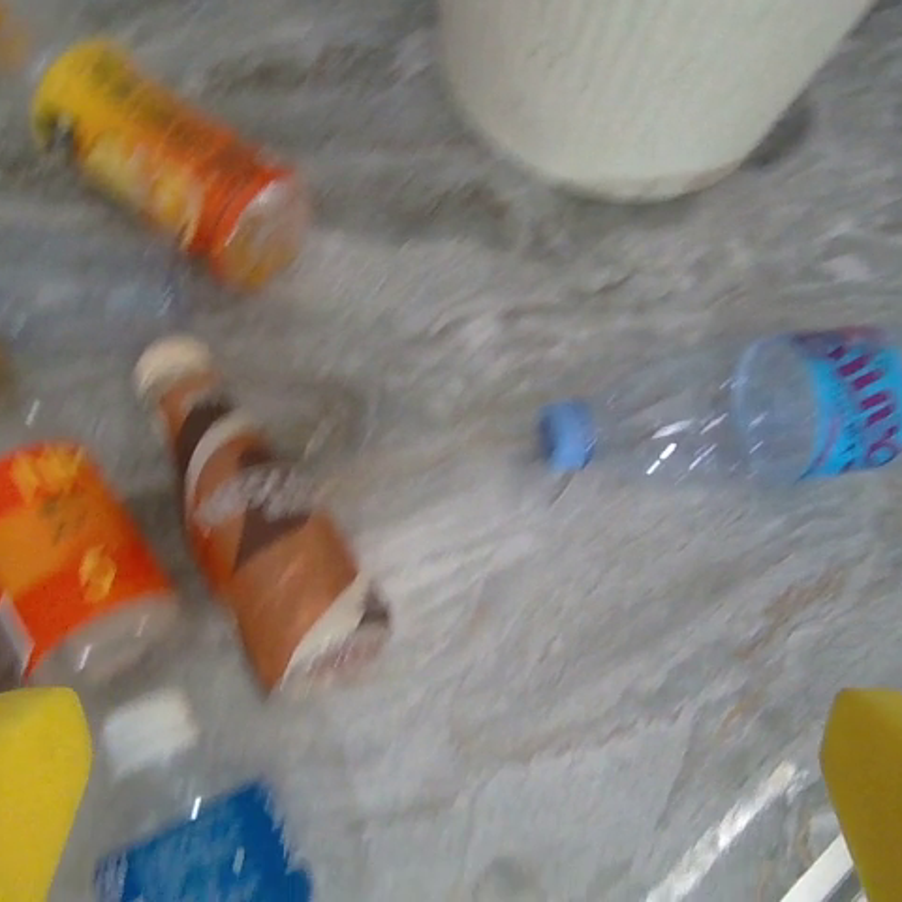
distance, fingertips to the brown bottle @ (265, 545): 189 mm
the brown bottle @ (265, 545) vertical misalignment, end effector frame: 76 mm down
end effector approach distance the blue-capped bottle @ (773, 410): 244 mm
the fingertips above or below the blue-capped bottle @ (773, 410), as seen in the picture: below
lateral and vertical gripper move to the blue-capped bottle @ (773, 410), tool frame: 147 mm to the right, 56 mm down
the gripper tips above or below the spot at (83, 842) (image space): above
